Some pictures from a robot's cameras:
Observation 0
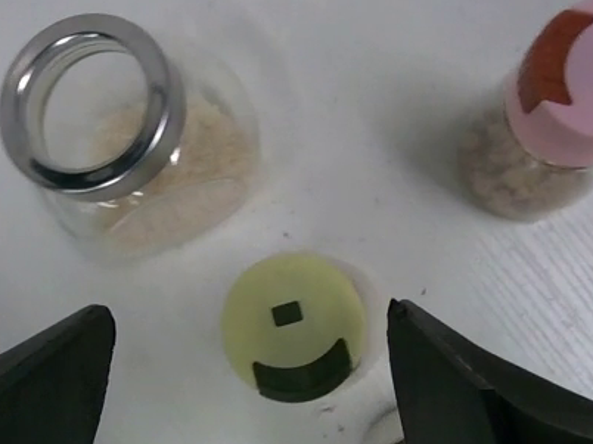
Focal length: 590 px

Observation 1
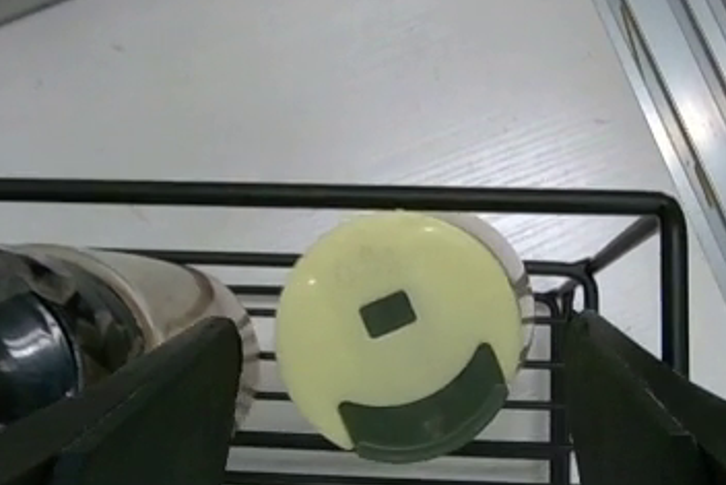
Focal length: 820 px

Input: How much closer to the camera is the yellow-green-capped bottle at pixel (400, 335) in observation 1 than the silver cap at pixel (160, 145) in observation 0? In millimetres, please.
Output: 51 millimetres
